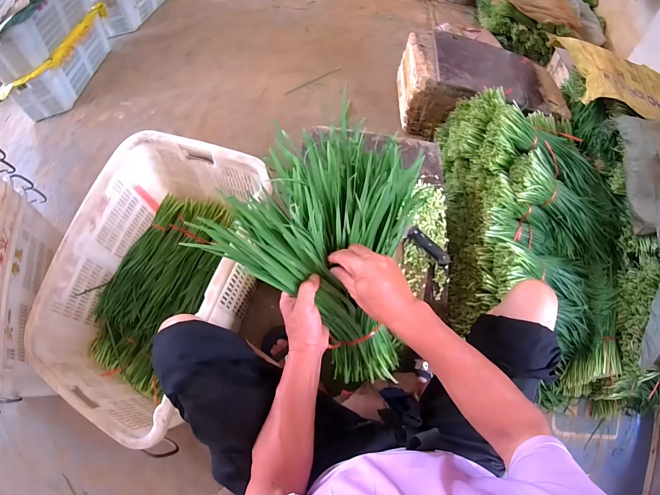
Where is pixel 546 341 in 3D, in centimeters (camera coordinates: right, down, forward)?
(36.3, 15.4, 46.0)

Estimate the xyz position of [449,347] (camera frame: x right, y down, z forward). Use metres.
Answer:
(0.159, 0.133, 0.413)

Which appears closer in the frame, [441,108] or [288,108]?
[441,108]

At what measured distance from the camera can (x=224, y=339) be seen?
490 mm

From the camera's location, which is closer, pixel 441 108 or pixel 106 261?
pixel 106 261

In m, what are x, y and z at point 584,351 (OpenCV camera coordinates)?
(0.763, 0.304, 0.757)

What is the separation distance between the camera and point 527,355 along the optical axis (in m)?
0.460

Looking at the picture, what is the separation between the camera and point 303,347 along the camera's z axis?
1.580ft

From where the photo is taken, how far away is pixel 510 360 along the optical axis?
1.533 ft

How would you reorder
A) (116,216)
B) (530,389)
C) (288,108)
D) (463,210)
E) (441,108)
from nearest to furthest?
(530,389) → (116,216) → (463,210) → (441,108) → (288,108)

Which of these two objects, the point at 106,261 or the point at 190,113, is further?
the point at 190,113

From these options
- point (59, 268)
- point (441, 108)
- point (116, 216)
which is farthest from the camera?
point (441, 108)

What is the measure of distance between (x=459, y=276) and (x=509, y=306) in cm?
38.7

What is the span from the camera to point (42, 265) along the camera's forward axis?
31.58 inches

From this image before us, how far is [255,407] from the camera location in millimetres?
438

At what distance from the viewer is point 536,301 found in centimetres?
48.4

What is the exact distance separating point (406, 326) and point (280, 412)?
0.221 meters

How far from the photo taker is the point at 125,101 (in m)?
1.312

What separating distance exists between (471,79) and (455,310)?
2.505 ft

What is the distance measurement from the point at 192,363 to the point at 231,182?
0.503 metres

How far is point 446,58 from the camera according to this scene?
1.003 metres

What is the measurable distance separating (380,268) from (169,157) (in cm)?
69.3

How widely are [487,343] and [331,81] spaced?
4.011 ft
